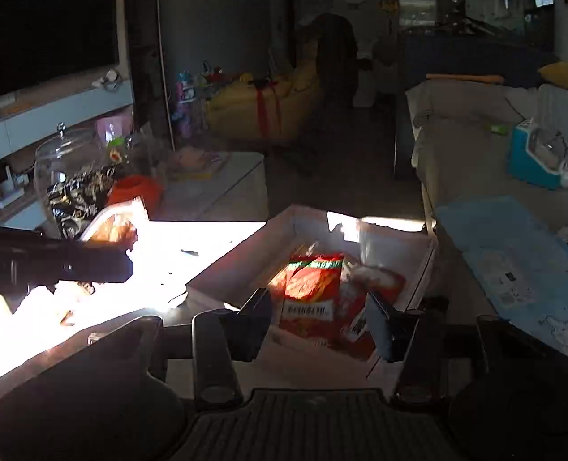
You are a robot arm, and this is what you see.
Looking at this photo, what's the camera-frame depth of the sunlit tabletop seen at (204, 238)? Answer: Depth: 505 mm.
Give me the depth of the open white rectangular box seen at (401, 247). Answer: Approximately 361 mm.
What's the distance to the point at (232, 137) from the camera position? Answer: Somewhere near 1899 mm.
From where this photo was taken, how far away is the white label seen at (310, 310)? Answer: About 325 mm.
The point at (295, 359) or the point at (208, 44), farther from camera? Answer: That's the point at (208, 44).
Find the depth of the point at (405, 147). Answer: It's roughly 1754 mm from the lens.
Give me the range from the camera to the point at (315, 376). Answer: It's 254 mm away.
